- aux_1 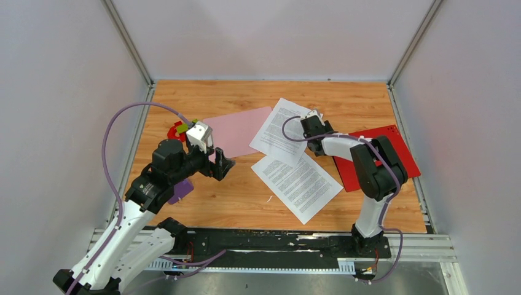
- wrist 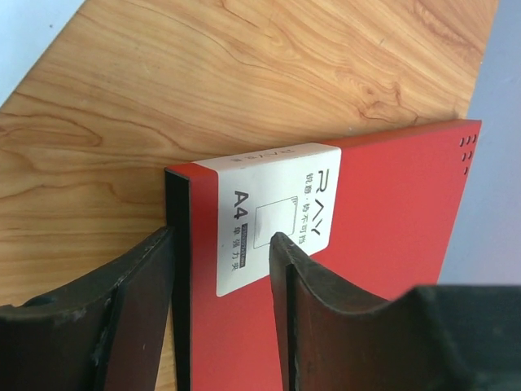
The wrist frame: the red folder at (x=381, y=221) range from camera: 242 mm
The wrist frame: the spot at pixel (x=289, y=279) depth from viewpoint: 96 mm
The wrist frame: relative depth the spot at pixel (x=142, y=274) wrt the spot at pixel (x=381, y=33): -128 mm
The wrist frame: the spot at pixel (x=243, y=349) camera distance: 180 mm
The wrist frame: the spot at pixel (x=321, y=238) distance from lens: 195 mm
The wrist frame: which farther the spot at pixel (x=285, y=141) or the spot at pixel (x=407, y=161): the spot at pixel (x=407, y=161)
